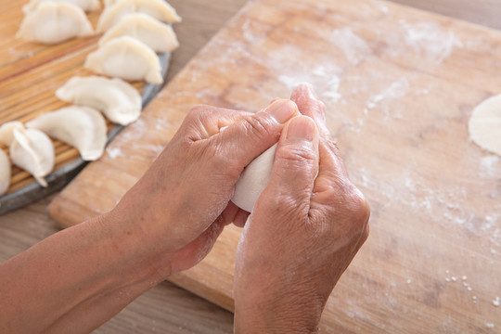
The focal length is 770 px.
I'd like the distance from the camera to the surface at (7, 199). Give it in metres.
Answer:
0.658 metres.
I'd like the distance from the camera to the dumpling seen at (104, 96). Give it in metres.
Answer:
0.711 metres.
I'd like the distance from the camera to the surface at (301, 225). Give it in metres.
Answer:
0.492 metres.
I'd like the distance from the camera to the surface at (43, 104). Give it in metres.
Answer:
0.727 metres.
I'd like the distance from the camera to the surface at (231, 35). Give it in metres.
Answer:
0.792 metres.
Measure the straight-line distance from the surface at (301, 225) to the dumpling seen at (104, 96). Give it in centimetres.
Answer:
29.4 centimetres.
